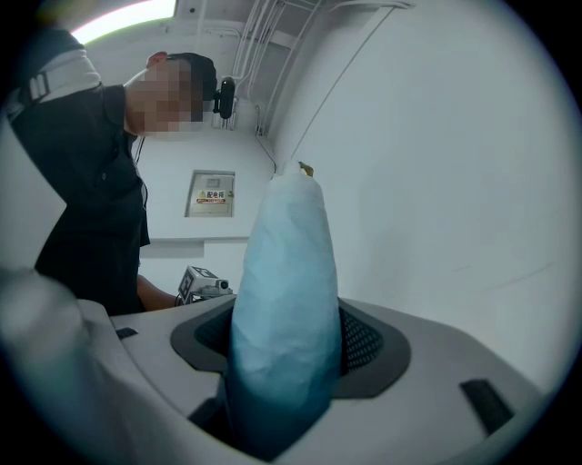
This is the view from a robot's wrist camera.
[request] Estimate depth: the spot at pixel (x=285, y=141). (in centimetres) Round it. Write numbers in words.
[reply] One hundred thirty-four centimetres.
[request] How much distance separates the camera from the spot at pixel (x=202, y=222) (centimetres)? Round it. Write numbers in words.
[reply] One hundred eleven centimetres.
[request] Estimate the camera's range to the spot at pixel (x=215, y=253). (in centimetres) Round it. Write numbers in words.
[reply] One hundred thirteen centimetres.
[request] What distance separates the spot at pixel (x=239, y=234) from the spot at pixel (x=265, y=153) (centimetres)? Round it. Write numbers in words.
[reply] One hundred sixteen centimetres.
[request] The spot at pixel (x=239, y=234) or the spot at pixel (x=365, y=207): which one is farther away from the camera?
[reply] The spot at pixel (x=239, y=234).
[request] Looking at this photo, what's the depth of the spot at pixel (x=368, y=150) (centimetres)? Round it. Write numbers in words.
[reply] Fifty centimetres.
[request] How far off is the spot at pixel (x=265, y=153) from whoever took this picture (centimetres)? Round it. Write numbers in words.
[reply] One hundred sixty-five centimetres.
